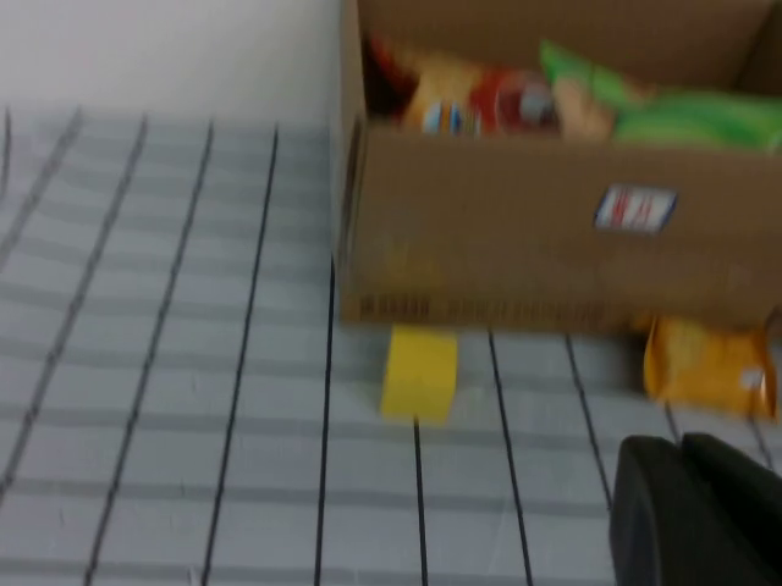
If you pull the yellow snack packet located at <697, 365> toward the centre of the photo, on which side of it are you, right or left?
Left.
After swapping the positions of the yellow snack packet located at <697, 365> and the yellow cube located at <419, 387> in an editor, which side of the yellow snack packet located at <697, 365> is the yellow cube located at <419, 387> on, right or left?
Right.
